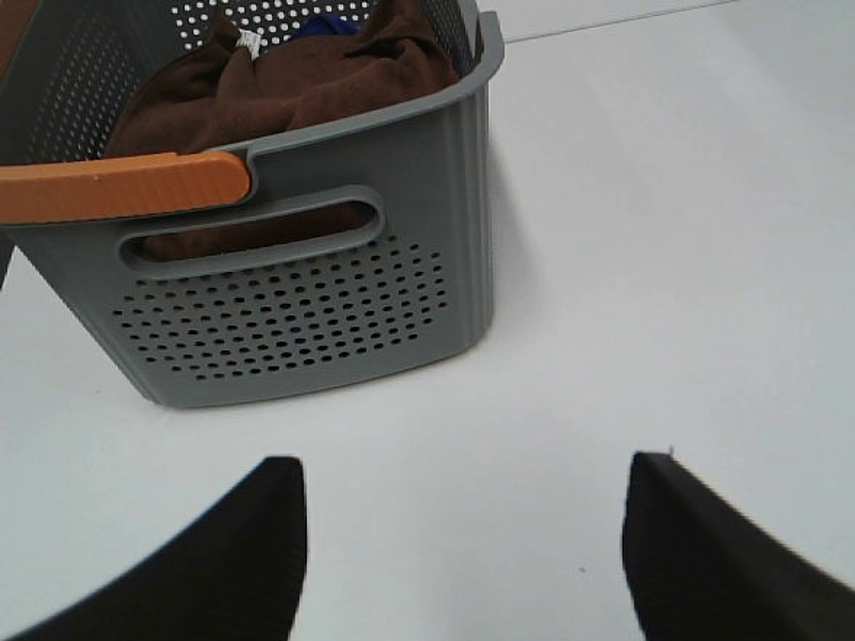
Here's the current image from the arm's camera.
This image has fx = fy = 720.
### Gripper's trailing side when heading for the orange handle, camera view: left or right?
right

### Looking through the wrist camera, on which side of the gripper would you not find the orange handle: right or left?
right

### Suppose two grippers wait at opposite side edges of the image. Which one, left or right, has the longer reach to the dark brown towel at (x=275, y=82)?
right

